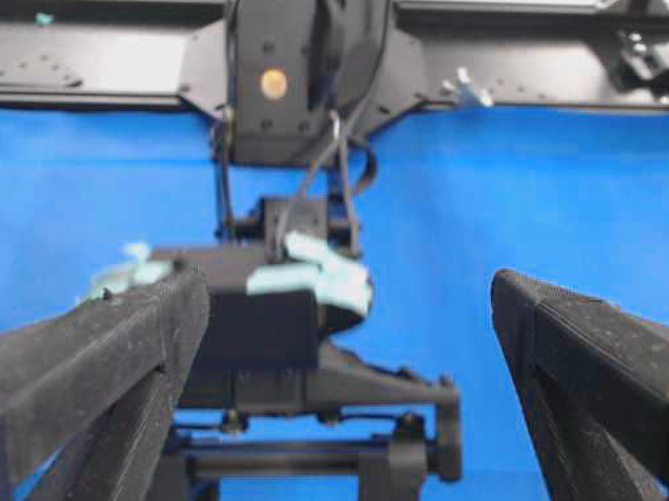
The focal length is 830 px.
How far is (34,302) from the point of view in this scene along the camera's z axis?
51.7 cm

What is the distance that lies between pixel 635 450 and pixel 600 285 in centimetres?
47.3

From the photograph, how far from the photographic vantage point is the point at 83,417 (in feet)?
0.359

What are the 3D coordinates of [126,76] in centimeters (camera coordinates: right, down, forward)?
(-17.5, -14.6, 70.1)

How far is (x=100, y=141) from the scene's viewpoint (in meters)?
0.627

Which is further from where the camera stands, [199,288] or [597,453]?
[199,288]

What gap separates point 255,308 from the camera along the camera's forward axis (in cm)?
28.8

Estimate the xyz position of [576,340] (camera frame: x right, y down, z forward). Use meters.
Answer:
(0.034, 0.013, 0.116)

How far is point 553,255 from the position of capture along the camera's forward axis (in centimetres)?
56.8

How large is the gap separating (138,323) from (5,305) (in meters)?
0.424

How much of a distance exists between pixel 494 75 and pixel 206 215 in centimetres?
30.2

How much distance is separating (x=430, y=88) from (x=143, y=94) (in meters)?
0.237

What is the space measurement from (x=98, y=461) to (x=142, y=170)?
49.8 centimetres

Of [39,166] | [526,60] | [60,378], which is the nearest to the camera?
[60,378]

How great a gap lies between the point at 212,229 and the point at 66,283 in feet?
0.336

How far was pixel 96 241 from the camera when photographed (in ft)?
1.827

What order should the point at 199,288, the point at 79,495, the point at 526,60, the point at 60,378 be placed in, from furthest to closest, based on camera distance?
the point at 526,60 > the point at 199,288 > the point at 79,495 > the point at 60,378

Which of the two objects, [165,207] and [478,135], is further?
[478,135]

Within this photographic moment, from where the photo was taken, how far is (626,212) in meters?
0.603

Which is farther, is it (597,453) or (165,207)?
(165,207)

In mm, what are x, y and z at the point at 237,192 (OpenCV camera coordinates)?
(-69, -41, 595)

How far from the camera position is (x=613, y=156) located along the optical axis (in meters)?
0.649

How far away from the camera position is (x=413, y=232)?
1.896ft
